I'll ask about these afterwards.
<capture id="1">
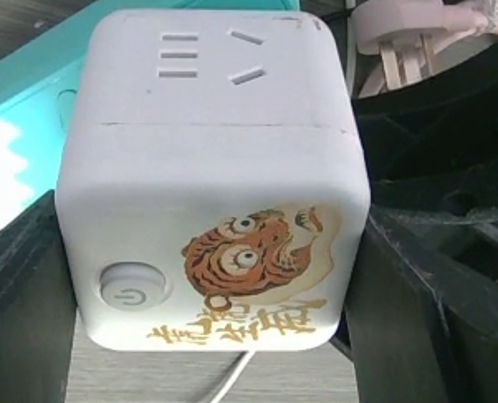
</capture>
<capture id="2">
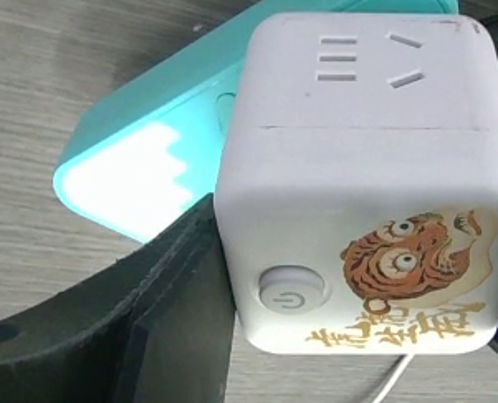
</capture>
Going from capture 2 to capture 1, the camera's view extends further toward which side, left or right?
right
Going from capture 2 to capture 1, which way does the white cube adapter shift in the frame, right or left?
left
